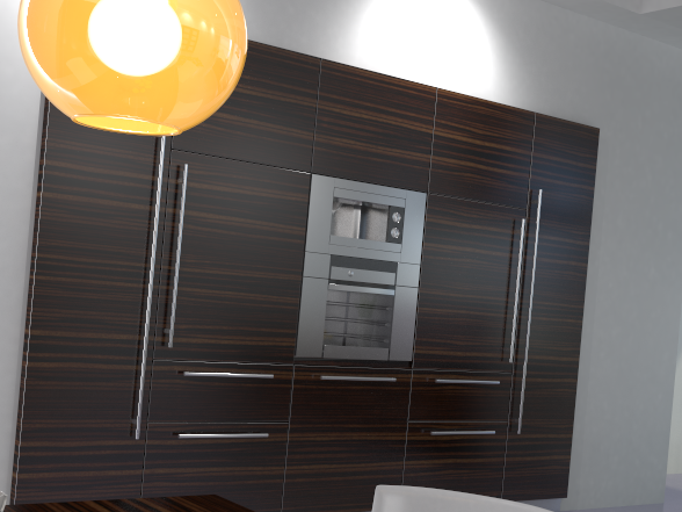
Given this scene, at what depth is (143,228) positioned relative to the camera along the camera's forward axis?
483 cm

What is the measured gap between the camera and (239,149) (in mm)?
5121

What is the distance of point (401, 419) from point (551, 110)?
2.20m

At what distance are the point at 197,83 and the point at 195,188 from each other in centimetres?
345

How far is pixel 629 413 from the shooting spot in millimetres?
7015

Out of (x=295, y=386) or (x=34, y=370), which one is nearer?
(x=34, y=370)

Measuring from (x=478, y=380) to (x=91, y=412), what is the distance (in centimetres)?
241

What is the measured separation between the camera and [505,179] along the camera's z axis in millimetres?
6182

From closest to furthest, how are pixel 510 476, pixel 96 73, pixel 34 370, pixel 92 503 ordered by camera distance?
pixel 96 73
pixel 92 503
pixel 34 370
pixel 510 476

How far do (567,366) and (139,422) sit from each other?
9.76 ft

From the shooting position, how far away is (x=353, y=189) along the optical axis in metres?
5.53

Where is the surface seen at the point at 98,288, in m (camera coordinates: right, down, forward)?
(-1.11, 0.15, 4.70)

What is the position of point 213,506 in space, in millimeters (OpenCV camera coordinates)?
(-288, 569, 2318)

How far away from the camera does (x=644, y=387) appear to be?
7.10m

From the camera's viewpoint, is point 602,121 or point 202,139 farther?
point 602,121

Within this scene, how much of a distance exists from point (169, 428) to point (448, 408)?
5.84 ft

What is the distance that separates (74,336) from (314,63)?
187 centimetres

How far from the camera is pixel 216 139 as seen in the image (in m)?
5.05

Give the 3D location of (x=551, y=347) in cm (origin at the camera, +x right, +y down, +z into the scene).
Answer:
(133, 58, 646)

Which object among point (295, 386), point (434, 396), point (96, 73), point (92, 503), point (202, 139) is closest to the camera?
point (96, 73)

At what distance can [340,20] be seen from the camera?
5.53 metres

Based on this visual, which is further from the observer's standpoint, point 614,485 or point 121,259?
point 614,485

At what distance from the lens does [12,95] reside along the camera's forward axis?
4.53m
